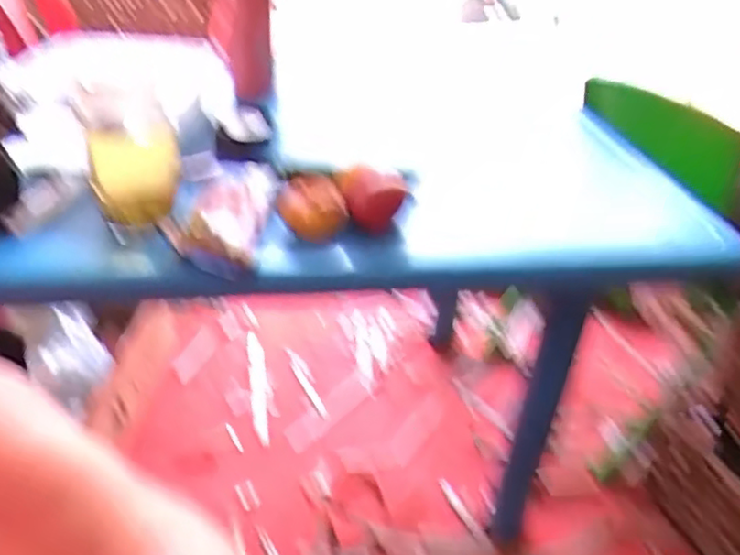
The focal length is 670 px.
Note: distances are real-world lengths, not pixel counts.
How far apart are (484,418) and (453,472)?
11.7 cm

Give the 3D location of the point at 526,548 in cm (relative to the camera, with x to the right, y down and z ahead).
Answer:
(20.6, 35.8, 89.5)

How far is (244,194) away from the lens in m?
0.617

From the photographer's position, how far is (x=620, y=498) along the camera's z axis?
0.972 metres

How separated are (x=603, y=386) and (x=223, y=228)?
81.4 cm

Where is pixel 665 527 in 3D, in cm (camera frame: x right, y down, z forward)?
(40.0, 34.0, 92.8)

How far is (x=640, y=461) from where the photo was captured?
0.995 m

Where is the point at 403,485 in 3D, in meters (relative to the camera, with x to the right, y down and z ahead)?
(0.050, 0.314, 1.008)

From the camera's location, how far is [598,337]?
114.7 centimetres

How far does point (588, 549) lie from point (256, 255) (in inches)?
25.24

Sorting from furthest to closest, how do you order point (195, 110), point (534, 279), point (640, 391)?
point (640, 391) → point (195, 110) → point (534, 279)

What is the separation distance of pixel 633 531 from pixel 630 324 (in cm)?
37.1

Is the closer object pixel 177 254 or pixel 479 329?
pixel 177 254

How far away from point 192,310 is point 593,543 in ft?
2.474

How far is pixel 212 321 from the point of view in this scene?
1210 millimetres

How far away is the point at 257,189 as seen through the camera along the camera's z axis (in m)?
0.643

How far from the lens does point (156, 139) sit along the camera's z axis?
0.566 metres

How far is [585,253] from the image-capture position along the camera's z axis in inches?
23.66

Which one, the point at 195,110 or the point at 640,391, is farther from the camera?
the point at 640,391

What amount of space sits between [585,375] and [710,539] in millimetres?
314

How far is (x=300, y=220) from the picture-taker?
57.8 centimetres

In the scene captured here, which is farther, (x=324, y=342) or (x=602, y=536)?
(x=324, y=342)

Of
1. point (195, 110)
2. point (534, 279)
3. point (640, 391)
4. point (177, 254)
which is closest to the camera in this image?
point (177, 254)
